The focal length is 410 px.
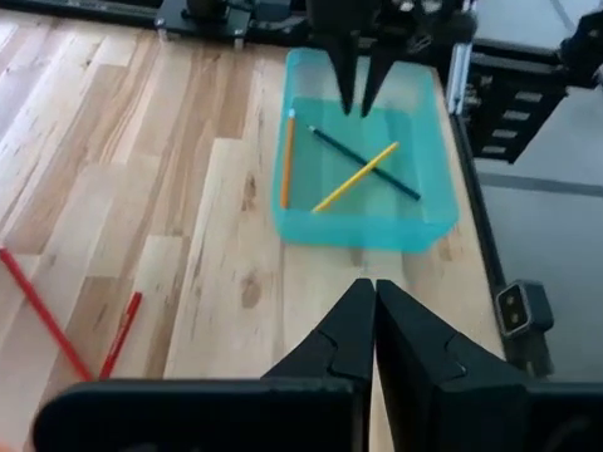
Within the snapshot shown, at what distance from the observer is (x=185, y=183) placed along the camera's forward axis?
0.468 meters

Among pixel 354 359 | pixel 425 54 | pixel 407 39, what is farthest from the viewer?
pixel 425 54

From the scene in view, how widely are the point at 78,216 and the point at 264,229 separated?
7.33 inches

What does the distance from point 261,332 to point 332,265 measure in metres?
0.099

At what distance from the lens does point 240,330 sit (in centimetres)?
37.8

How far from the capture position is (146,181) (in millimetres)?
466

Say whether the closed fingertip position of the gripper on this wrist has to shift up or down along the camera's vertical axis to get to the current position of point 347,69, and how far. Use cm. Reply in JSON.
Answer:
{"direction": "up", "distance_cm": 16.7}

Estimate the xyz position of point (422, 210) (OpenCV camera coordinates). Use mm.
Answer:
(144, -19, 472)

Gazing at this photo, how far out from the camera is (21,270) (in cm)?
39.7

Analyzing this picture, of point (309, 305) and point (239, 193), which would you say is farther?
point (239, 193)

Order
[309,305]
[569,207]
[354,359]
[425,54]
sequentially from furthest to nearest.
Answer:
[569,207] → [425,54] → [309,305] → [354,359]

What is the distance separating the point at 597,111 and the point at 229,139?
236.0 cm

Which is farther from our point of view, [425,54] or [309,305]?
[425,54]

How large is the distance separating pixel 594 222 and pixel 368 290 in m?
1.966

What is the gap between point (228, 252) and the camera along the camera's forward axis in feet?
1.386

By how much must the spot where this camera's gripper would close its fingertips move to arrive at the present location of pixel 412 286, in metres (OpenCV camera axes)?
(0.095, 0.044, 0.308)

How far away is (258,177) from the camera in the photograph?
0.482 m

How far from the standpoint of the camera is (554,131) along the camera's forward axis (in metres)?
1.928

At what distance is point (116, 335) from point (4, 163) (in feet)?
0.798

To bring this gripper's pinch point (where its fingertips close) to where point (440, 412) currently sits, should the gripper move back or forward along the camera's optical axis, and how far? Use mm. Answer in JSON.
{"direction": "back", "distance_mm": 51}

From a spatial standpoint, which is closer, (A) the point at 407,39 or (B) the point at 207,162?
(A) the point at 407,39

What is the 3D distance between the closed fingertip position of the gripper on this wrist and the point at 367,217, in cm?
28.3

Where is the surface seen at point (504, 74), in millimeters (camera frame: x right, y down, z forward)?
(332, -249, 635)

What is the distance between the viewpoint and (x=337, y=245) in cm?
43.5

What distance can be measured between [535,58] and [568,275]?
1133mm

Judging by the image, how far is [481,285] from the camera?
0.422m

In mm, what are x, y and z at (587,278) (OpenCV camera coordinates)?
(1108, 203, 1461)
